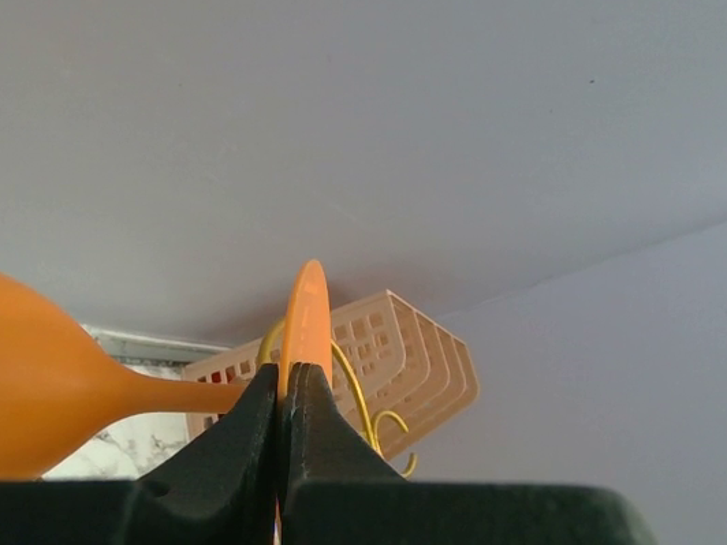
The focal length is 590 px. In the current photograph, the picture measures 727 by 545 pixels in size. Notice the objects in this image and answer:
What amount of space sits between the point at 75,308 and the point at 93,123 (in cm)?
29.5

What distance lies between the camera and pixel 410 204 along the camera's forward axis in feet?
1.68

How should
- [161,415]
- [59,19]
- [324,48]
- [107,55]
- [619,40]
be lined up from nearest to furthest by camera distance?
[59,19]
[107,55]
[324,48]
[619,40]
[161,415]

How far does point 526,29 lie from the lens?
32.7 cm

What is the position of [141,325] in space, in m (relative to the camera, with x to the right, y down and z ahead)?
(-0.245, 0.059, 0.631)

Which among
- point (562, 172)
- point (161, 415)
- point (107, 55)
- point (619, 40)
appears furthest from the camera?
point (161, 415)

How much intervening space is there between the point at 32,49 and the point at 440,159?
0.924 feet

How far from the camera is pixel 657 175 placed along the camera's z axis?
2.024 ft

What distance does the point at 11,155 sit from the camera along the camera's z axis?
0.998ft

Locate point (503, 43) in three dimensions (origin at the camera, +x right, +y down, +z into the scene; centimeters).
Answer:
(7.5, -12.4, 33.4)

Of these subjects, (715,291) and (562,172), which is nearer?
(562,172)

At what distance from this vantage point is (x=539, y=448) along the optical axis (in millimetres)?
938

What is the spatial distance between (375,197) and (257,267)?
14.5cm

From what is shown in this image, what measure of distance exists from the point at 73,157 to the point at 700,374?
2.882ft

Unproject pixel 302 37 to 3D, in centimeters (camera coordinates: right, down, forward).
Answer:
(-2.9, -11.1, 28.3)

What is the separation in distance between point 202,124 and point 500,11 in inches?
6.56

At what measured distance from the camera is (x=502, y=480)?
949mm

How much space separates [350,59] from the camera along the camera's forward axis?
0.31 meters

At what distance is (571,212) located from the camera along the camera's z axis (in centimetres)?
65.2

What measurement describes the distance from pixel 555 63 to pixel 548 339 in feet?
2.18

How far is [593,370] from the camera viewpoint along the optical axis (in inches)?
36.62

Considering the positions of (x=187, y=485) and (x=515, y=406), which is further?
(x=515, y=406)

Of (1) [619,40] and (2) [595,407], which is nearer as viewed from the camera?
(1) [619,40]
